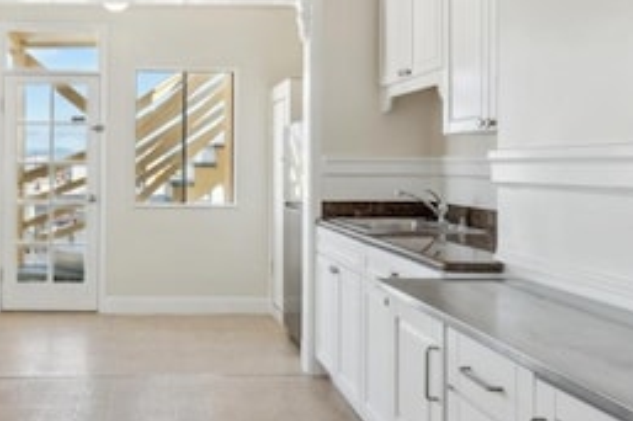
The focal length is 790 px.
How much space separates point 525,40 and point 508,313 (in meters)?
1.02

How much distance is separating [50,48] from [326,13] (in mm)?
2673

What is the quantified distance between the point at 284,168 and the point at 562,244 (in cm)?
344

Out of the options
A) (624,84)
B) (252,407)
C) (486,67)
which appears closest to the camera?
(624,84)

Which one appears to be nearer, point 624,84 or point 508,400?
point 508,400

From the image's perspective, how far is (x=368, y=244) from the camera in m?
3.69

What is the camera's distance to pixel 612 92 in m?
2.23

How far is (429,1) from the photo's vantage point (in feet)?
13.2

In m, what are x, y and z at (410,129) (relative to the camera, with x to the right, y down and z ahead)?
(0.53, -0.49, 4.90)

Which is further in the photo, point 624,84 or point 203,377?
point 203,377

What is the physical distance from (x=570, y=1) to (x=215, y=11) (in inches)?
174

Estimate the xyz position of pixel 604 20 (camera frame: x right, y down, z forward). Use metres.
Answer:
(0.74, -0.51, 2.26)

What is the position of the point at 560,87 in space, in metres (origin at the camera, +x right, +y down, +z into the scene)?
(0.69, -0.37, 2.49)

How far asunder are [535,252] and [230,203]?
4.18 metres

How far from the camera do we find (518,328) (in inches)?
74.5

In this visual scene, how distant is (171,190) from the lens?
649 centimetres

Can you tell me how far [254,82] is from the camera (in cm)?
655

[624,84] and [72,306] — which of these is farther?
[72,306]

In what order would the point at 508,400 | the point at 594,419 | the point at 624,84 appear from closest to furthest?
the point at 594,419 → the point at 508,400 → the point at 624,84

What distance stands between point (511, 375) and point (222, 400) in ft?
9.11

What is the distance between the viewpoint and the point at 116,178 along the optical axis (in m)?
6.36

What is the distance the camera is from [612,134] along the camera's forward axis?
2.24m

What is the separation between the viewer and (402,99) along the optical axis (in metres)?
4.87
